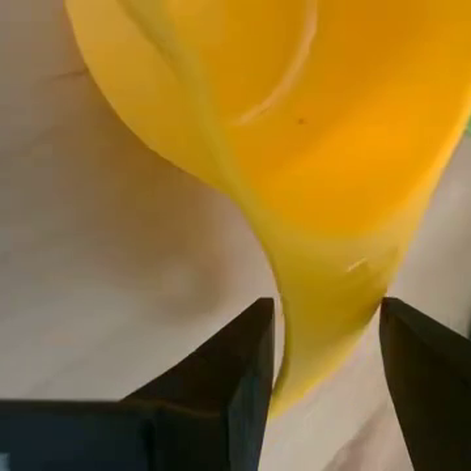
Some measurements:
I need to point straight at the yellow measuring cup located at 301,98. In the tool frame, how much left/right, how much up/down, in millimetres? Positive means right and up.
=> [-6, 52]
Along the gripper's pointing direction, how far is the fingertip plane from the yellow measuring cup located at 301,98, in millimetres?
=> 18
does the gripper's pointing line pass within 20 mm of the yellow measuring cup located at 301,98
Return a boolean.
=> False
